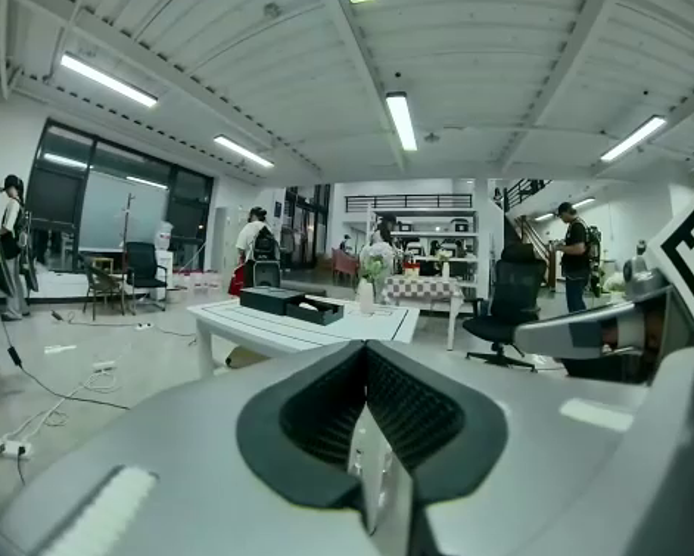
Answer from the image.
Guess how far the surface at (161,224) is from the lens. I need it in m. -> 3.30 m
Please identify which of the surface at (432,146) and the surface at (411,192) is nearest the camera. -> the surface at (432,146)
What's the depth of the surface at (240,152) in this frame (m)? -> 3.00 m
